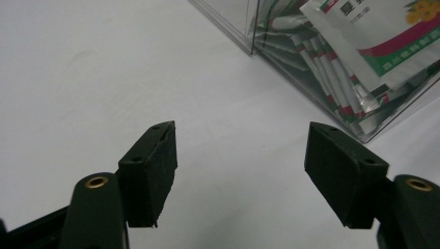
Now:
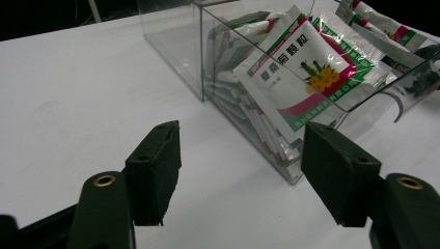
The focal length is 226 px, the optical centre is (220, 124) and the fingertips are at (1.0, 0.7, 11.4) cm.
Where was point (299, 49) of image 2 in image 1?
out of view
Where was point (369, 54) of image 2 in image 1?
out of view
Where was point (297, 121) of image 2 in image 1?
[385, 63]
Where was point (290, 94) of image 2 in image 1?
[380, 28]
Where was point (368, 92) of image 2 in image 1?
out of view
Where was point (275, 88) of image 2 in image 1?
[360, 23]
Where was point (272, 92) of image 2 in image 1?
[354, 29]
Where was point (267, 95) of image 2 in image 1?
[345, 34]
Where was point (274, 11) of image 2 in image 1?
out of view
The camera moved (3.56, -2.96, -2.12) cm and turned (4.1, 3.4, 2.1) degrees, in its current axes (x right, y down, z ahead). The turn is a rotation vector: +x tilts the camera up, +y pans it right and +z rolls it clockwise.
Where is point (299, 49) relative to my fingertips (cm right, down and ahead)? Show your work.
Match in image 1: out of view, so can't triangulate
Depth ≈ 16.1 cm
Right of the camera = (x - centre x) * depth / focal length = (299 - 220) * 16.1 / 226 = 5.6 cm
Down from the camera = (y - centre y) * depth / focal length = (49 - 124) * 16.1 / 226 = -5.3 cm
From the fingertips = (right, down, depth) - fingertips = (5.6, -5.3, 16.1) - (1.0, 0.7, 11.4) = (4.6, -6.0, 4.7) cm
Is that point where the fingertips would close? no
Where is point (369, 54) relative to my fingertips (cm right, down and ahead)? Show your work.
Match in image 1: out of view, so can't triangulate
Depth ≈ 17.0 cm
Right of the camera ≈ 11.4 cm
Down from the camera ≈ -5.4 cm
From the fingertips = (right, down, depth) - fingertips = (11.4, -5.4, 17.0) - (1.0, 0.7, 11.4) = (10.4, -6.1, 5.6) cm
Is that point where the fingertips would close? no
